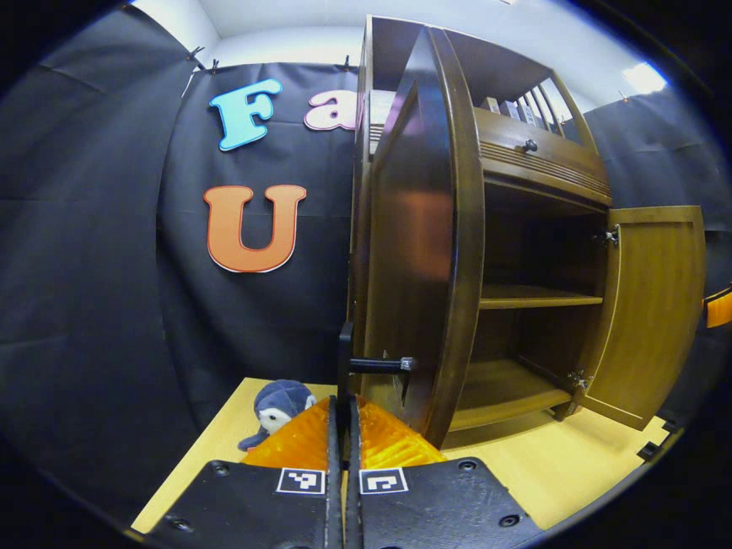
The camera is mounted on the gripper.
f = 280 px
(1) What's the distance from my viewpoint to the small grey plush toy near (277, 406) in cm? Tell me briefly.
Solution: Roughly 32.1 centimeters from the viewpoint.
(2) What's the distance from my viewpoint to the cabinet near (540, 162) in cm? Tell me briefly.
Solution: Roughly 36.2 centimeters from the viewpoint.
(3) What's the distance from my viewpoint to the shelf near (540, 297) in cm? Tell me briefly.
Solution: Roughly 42.8 centimeters from the viewpoint.
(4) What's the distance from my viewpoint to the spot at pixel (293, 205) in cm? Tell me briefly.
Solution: Roughly 74.2 centimeters from the viewpoint.
